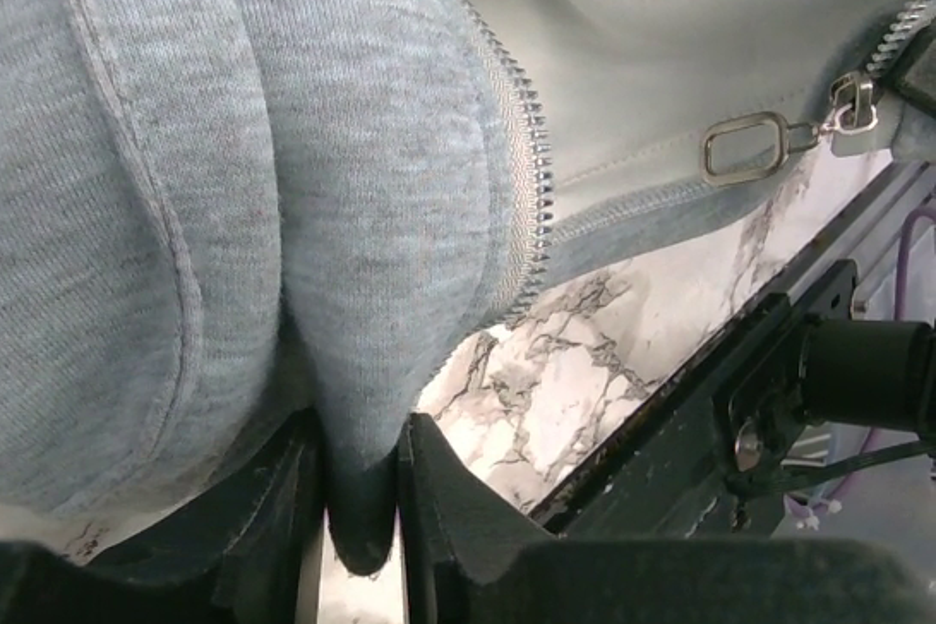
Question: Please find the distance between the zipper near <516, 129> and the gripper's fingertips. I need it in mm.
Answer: 70 mm away.

